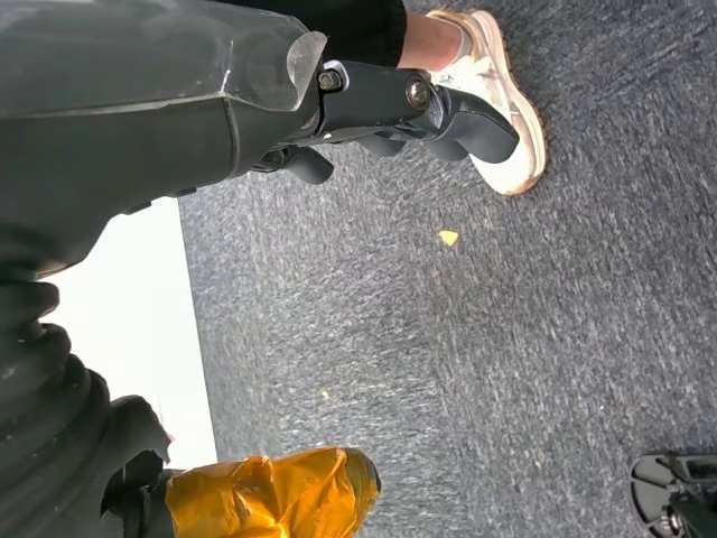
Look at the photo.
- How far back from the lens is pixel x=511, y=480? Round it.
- 23 in.
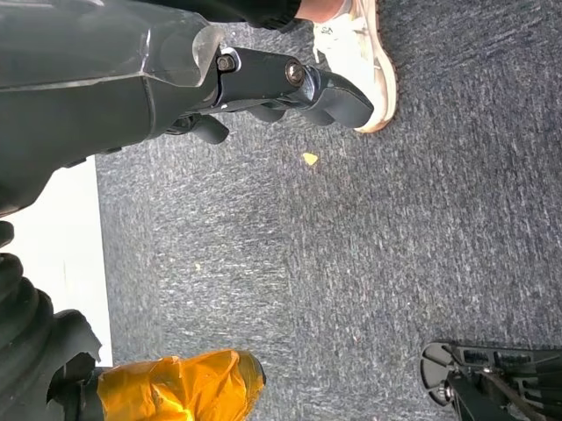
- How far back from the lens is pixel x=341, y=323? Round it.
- 24 in.
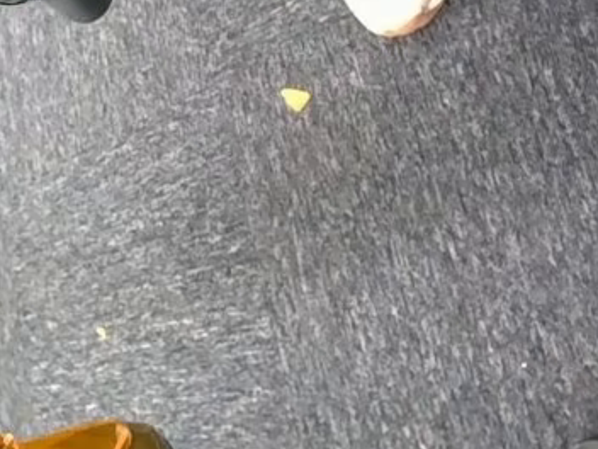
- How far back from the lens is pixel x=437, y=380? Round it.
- 23 in.
